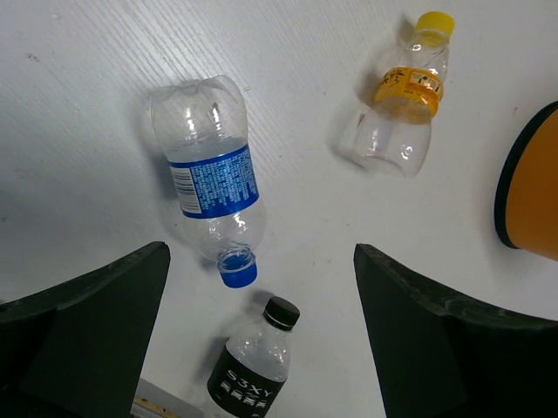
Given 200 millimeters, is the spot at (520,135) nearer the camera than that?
No

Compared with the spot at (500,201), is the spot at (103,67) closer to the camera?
Yes

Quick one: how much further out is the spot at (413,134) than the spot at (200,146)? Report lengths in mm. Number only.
86

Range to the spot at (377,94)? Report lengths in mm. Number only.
313

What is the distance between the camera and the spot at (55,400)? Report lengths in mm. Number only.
77

